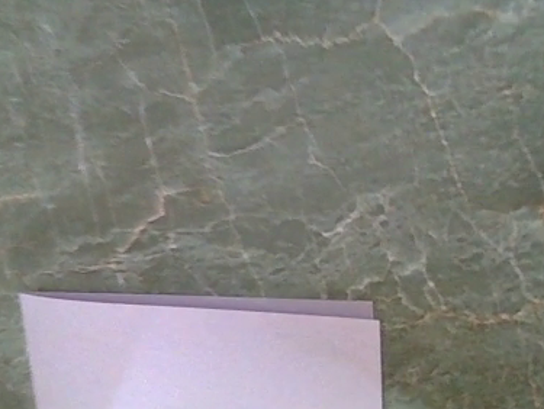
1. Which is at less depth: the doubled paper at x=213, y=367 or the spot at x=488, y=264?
spot at x=488, y=264
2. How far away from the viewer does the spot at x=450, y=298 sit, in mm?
100
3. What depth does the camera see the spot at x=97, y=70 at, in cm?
13.3
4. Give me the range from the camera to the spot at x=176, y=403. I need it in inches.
5.1
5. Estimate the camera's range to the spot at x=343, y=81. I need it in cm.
10.6
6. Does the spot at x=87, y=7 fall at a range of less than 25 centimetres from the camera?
Yep.
